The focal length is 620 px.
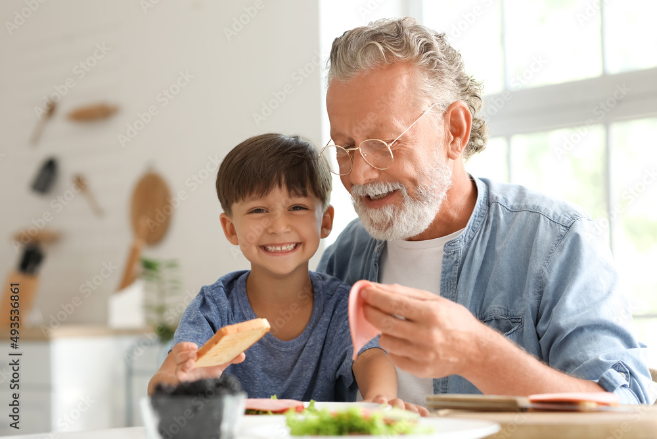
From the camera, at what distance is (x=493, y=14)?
2.77 metres

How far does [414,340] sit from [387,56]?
827mm

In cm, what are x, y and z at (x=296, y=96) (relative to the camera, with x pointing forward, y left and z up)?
(289, 15, 57)

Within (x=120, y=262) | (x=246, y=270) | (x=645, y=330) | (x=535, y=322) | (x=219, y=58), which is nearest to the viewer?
(x=535, y=322)

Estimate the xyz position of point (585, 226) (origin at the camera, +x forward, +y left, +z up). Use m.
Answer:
(1.52, -0.63, -0.02)

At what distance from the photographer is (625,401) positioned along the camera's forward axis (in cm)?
121

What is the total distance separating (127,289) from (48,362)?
654mm

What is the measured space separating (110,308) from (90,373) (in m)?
0.44

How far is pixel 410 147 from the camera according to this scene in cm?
160

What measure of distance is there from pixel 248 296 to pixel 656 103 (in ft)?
5.69

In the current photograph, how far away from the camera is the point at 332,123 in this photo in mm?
1643

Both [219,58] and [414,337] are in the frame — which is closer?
[414,337]

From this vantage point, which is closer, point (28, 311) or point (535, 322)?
point (535, 322)

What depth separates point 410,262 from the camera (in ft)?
5.74

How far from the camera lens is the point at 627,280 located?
2467mm

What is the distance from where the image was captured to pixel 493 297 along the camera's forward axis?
1.56 meters

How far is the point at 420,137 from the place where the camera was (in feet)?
5.32

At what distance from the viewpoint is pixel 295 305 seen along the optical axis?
1670 mm

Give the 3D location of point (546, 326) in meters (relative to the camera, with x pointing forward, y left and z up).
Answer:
(1.44, -0.51, -0.25)

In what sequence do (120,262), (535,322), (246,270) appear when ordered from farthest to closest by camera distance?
(120,262)
(246,270)
(535,322)

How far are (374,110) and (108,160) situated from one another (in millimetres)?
2686

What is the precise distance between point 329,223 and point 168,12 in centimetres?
225

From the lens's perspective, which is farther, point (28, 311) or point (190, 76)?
point (28, 311)
